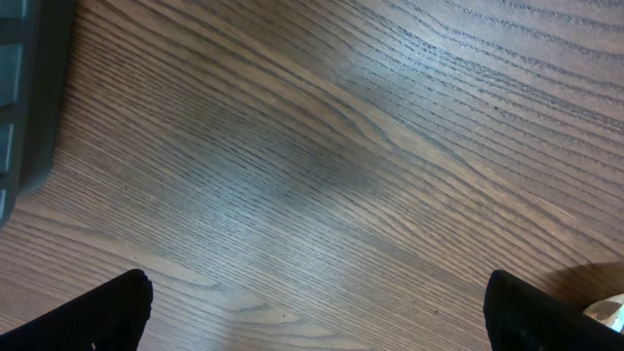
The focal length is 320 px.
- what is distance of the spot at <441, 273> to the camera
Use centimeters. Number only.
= 22.1
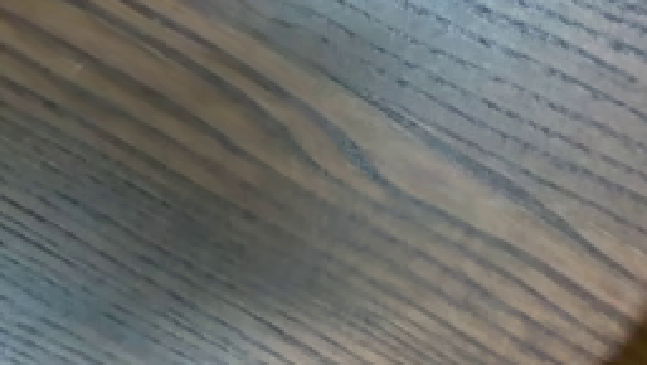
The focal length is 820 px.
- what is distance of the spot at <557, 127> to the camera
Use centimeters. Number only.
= 19.3
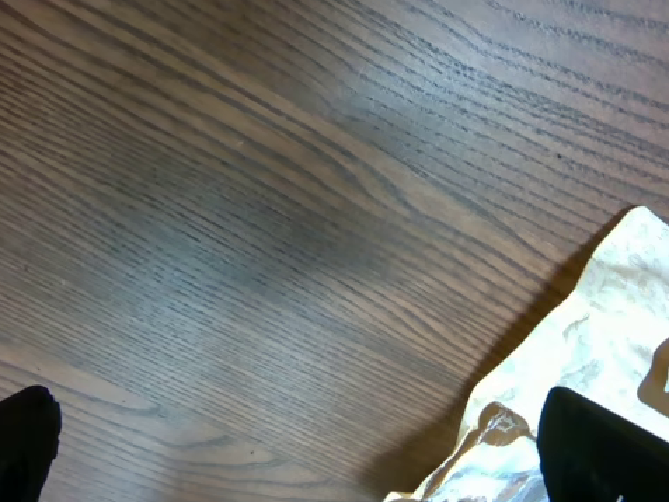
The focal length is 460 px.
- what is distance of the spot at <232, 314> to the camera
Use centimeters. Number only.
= 20.7
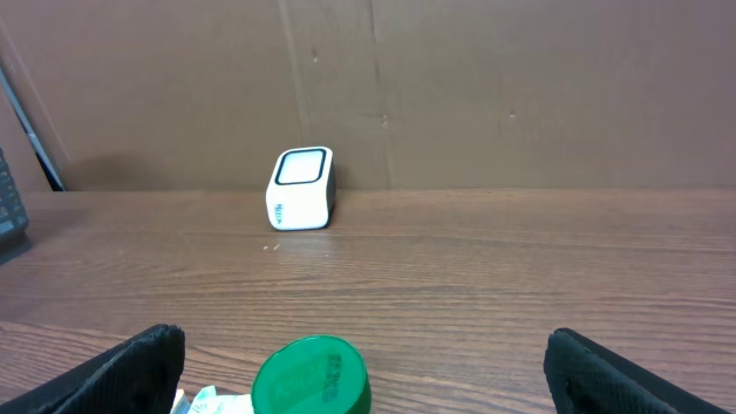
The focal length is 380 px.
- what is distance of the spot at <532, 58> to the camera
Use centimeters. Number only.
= 50.9
